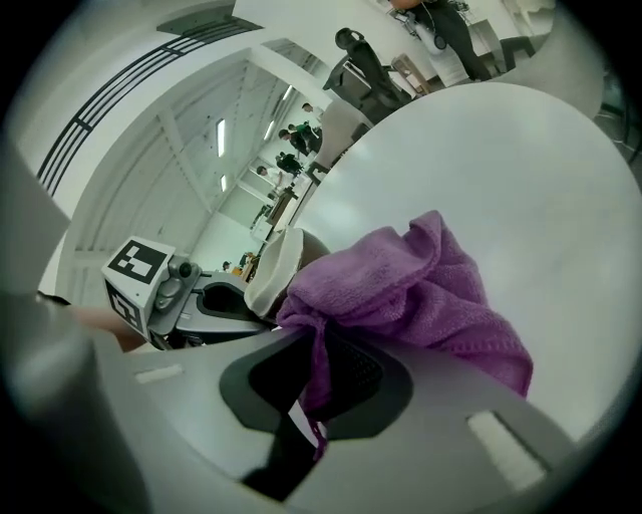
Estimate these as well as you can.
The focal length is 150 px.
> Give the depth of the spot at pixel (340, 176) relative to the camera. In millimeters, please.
Approx. 290mm
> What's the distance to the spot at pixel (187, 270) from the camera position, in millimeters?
Approx. 150mm
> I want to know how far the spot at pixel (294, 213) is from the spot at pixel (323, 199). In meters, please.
Approx. 1.277m
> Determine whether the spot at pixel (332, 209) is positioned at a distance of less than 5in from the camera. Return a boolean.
False
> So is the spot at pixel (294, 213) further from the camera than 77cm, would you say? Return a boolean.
True
